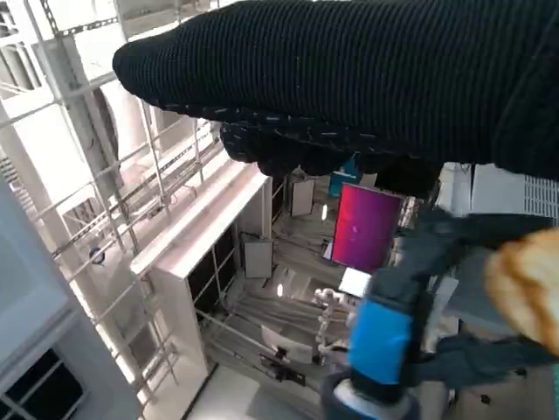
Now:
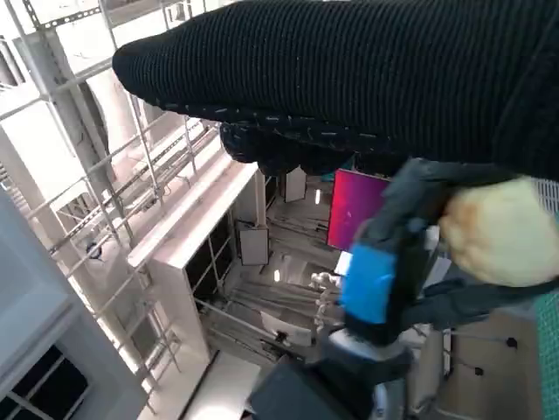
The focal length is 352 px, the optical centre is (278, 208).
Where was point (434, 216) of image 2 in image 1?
moved
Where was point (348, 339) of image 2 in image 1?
moved
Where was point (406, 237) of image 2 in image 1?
moved
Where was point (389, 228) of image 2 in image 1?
moved
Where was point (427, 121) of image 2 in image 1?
on the gripper
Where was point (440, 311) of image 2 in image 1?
moved
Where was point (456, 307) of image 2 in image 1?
moved
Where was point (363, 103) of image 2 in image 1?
on the gripper
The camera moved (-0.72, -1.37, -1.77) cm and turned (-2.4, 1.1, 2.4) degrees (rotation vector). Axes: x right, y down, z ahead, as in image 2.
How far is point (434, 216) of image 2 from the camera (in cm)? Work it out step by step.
Same point in image 1: it moved, so can't triangulate
Estimated depth ≈ 19.7 cm
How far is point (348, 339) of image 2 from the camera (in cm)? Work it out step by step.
Same point in image 1: it moved, so can't triangulate
Estimated depth ≈ 22.7 cm
